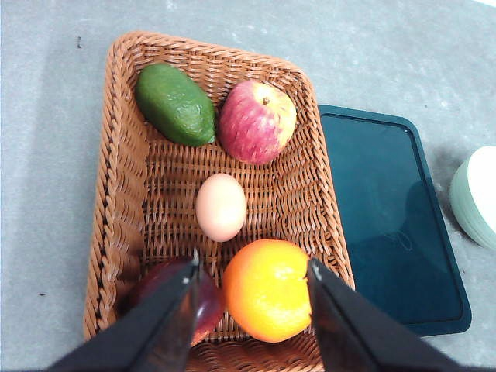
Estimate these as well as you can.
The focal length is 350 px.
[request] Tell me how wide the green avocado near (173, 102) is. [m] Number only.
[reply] 0.054
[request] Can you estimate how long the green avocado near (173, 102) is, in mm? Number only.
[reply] 84
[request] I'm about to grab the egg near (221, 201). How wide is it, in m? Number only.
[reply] 0.043
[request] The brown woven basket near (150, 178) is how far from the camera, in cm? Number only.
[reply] 32.2
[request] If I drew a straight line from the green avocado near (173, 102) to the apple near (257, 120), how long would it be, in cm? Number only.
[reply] 7.4
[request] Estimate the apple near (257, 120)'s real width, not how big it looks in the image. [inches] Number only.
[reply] 2.6
